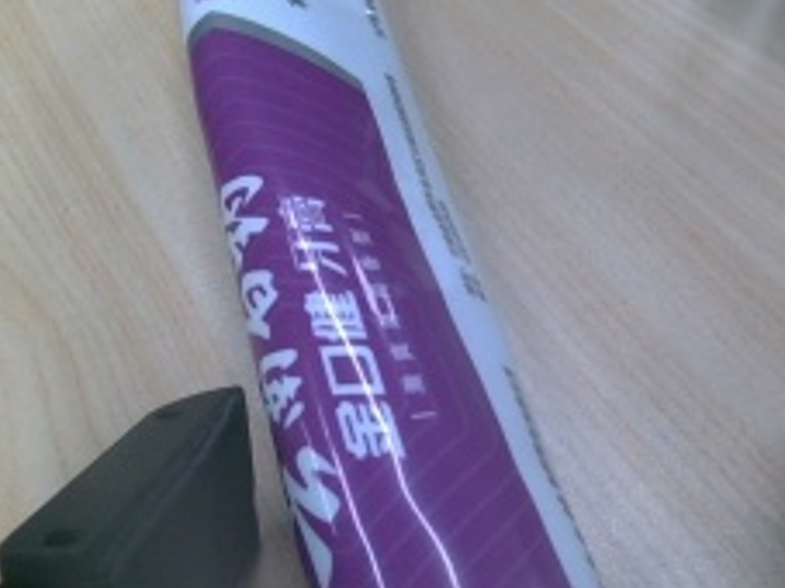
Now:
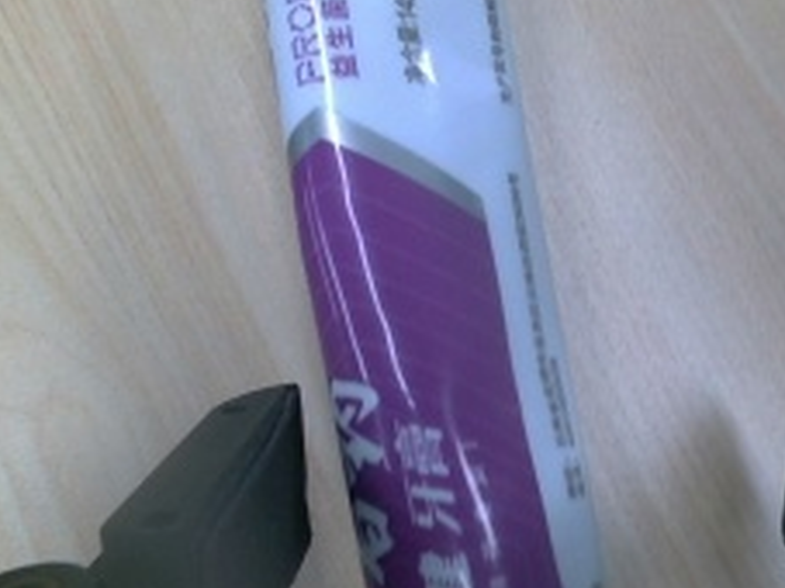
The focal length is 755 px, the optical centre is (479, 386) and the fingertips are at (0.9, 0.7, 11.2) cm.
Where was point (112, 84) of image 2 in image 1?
[51, 108]
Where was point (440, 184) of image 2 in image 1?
[321, 62]
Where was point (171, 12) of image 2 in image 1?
[107, 58]
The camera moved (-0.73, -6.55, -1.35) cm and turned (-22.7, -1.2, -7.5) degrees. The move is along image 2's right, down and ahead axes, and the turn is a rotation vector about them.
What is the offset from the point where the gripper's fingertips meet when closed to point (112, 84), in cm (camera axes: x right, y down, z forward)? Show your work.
Same point in image 1: (51, 108)
Lens distortion: small
With the camera's turn undone = (51, 108) rotated by (22.7, 1.2, 7.5) degrees = (22, -386)
Shift in y = -386 − 84 = -470 px
Pixels from centre = -386 − 386 = -772 px
Depth = (focal length × move down − pixels from centre × move ahead) / shift = (755 × (-6.55) − (-772) × (-1.35)) / (-470) = (-4945.25 − 1042.2) / (-470) = -5987.45 / (-470) = 12.7 cm
Right of the camera = (x − centre x) × depth / focal length = (112 − 479) × 12.7 / 755 = -6.2 cm
Down from the camera = (y − centre y) × depth / focal length = (84 − 386) × 12.7 / 755 = -5.1 cm
From the fingertips = (right, down, depth) − fingertips = (-6.2, -5.1, 12.7) − (0.9, 0.7, 11.2) = (-7.1, -5.8, 1.5) cm
Between the fingers? no
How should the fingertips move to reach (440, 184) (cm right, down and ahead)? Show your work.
Same point in image 1: (321, 62)
Lens distortion: small
With the camera's turn undone = (321, 62) rotated by (22.7, 1.2, 7.5) degrees = (370, -417)
Shift in y = -417 − 184 = -601 px
Pixels from centre = -417 − 386 = -803 px
Depth = (focal length × move down − pixels from centre × move ahead) / shift = (755 × (-6.55) − (-803) × (-1.35)) / (-601) = (-4945.25 − 1084.05) / (-601) = -6029.3 / (-601) = 10.0 cm
Right of the camera = (x − centre x) × depth / focal length = (440 − 479) × 10.0 / 755 = -0.5 cm
Down from the camera = (y − centre y) × depth / focal length = (184 − 386) × 10.0 / 755 = -2.7 cm
From the fingertips = (right, down, depth) − fingertips = (-0.5, -2.7, 10.0) − (0.9, 0.7, 11.2) = (-1.4, -3.4, -1.2) cm
Between the fingers? no
